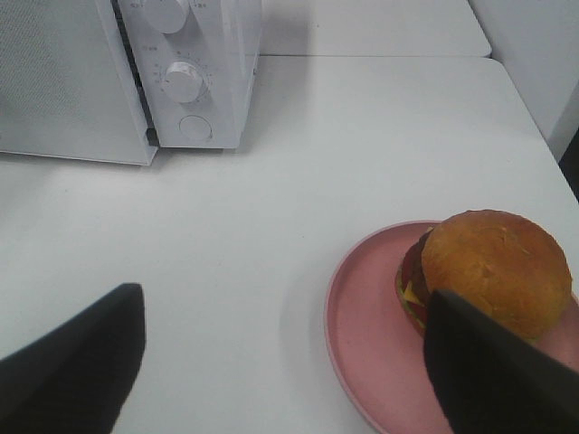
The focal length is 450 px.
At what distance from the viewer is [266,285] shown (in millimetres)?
404

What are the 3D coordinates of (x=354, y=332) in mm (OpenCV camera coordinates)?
(51, 105, 361)

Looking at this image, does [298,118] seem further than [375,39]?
No

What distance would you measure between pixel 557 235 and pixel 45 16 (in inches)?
20.35

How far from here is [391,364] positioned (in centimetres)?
34.4

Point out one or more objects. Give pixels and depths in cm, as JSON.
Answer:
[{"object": "burger", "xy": [493, 267], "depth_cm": 29.7}, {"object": "pink plate", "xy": [371, 334], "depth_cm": 36.0}]

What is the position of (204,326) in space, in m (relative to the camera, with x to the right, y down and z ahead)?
(-0.071, 0.105, 0.377)

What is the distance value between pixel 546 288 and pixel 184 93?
1.159ft

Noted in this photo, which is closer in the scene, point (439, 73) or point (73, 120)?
point (73, 120)

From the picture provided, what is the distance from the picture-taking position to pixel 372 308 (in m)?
0.376

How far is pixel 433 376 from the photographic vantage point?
0.391ft

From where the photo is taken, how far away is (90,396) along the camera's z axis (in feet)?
0.274

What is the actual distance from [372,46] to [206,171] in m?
0.354

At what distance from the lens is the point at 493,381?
0.311ft

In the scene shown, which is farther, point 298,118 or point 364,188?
point 298,118

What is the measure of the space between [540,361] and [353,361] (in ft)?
0.888

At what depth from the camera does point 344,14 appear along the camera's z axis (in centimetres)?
77.4

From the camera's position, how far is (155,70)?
0.452m
